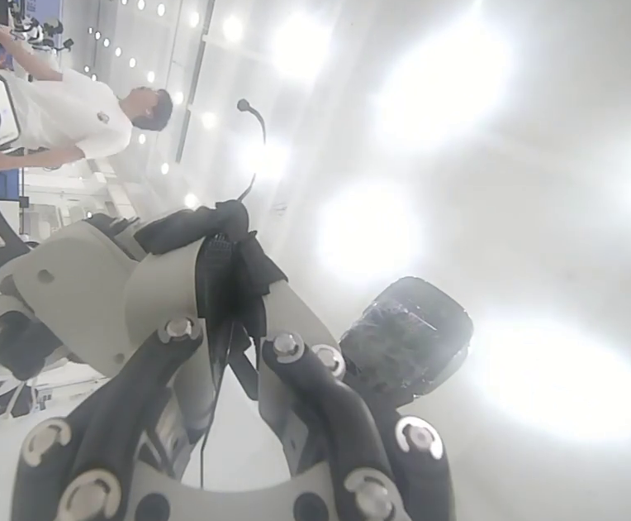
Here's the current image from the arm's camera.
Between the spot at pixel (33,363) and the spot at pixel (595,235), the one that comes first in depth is the spot at pixel (33,363).
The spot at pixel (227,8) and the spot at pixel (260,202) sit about 2.75 meters from each other.
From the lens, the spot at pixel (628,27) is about 2.42 meters away.
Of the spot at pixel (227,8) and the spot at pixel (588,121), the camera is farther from the spot at pixel (227,8).
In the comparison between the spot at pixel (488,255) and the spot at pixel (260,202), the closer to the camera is the spot at pixel (488,255).
